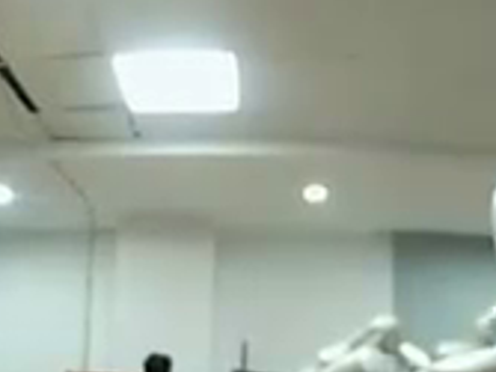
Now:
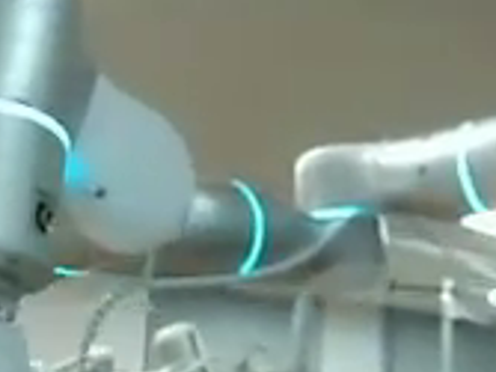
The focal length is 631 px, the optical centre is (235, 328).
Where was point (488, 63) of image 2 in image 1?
out of view
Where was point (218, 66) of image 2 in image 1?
[459, 23]
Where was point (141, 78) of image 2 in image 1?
[382, 42]
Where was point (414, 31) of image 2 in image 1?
out of view
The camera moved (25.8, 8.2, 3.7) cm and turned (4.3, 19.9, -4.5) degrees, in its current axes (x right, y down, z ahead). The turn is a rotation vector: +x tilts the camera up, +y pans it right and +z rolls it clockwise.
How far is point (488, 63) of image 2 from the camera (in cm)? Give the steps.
Match in image 1: out of view, so can't triangulate
Depth by eye ≈ 241.0 cm
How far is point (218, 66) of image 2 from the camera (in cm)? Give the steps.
Match in image 1: (459, 23)
Lens distortion: too large to triangulate
Depth by eye ≈ 267.8 cm
